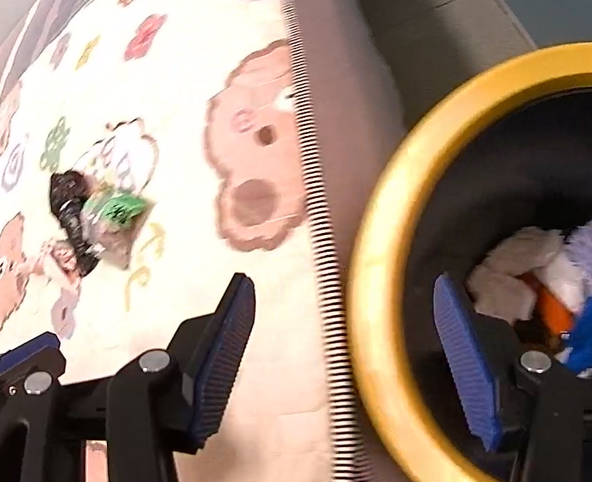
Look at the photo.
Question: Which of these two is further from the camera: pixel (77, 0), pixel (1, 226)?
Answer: The farther one is pixel (77, 0).

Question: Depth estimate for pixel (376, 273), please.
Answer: Looks like 21.4 cm.

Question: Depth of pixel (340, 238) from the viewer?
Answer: The depth is 28.0 cm.

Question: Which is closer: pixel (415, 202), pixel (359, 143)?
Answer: Looks like pixel (415, 202).

